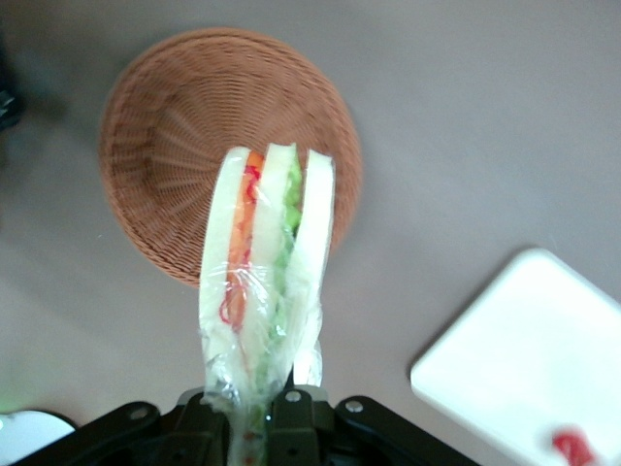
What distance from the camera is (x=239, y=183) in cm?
15.2

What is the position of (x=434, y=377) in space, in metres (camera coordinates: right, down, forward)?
(0.179, 0.206, 0.554)

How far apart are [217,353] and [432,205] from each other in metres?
0.407

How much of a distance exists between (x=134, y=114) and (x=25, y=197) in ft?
0.704

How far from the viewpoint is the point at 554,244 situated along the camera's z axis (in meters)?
0.486

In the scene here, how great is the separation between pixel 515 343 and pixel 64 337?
2.185ft

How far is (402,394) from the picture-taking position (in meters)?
0.571

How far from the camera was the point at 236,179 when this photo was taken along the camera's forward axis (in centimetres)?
15.4

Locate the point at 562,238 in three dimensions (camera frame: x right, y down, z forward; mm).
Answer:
(322, 1, 483)

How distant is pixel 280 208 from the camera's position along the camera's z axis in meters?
0.146

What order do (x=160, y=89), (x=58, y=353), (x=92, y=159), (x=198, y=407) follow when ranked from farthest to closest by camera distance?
(x=58, y=353) → (x=92, y=159) → (x=160, y=89) → (x=198, y=407)

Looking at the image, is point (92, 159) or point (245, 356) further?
point (92, 159)

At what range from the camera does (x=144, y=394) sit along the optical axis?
594mm

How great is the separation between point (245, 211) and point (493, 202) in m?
0.417

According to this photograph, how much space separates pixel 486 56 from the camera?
0.422 metres

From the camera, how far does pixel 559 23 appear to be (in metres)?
0.409

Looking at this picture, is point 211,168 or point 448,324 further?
point 448,324

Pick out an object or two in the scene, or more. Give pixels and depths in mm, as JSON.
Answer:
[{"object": "sandwich", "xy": [263, 282], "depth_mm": 130}, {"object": "basket", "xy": [176, 127], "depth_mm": 449}]
